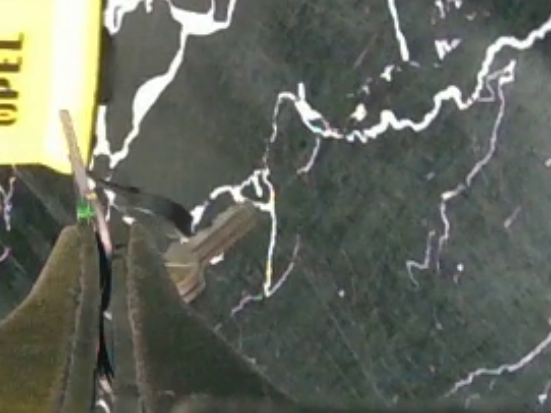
Depth of the surface at column 503, row 326 from the viewer?
approx. 23.3 cm
Tell me which of the surface at column 312, row 41 and the surface at column 11, row 53 sits nearer to the lens.
the surface at column 11, row 53
Would you say the surface at column 373, row 257 sits under 20 cm away from the camera? Write 1 for yes and 0 for no.
0
